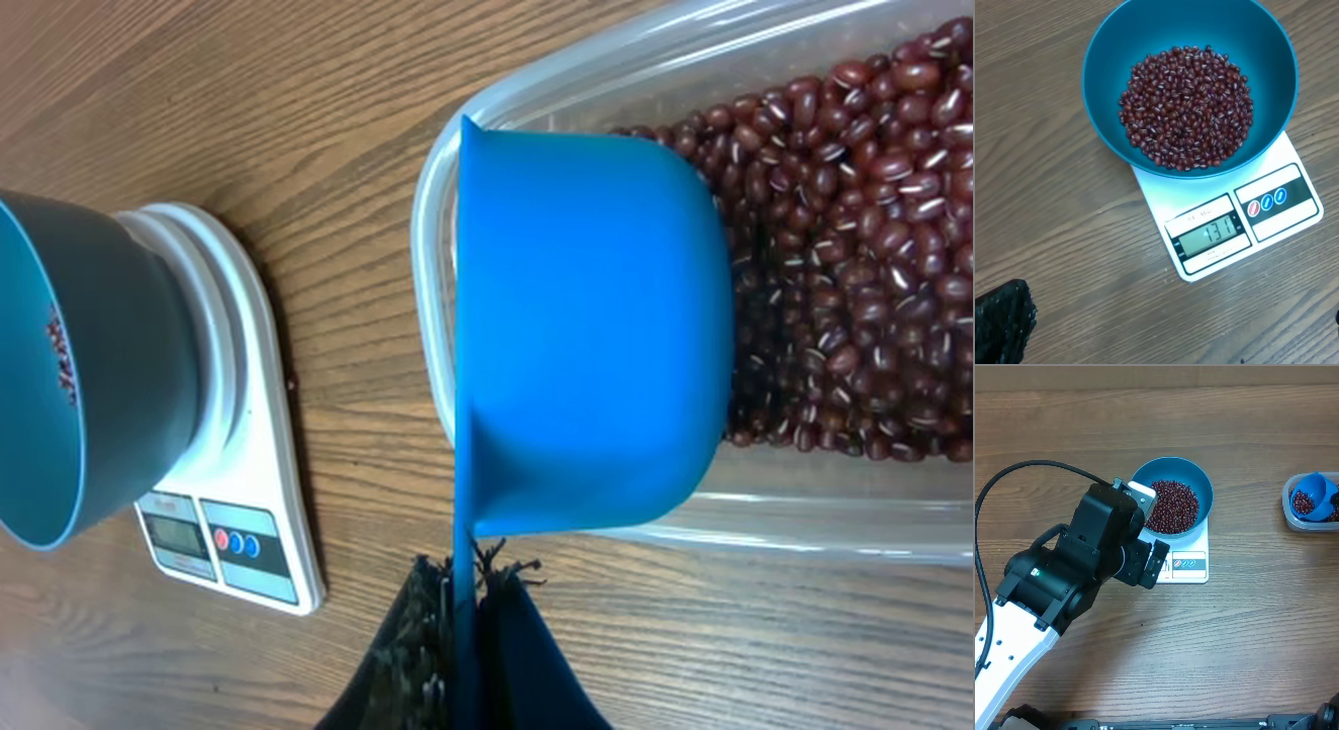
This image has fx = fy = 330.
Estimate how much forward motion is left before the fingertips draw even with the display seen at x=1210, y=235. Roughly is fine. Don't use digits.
One hundred eighty-eight millimetres
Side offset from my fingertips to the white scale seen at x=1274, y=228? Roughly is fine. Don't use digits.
Right seventy-eight millimetres
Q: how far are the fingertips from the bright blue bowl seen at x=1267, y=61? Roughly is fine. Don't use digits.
Two hundred forty-eight millimetres
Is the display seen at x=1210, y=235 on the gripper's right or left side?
Right
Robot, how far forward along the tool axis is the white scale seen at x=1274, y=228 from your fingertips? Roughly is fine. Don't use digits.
One hundred ninety-three millimetres
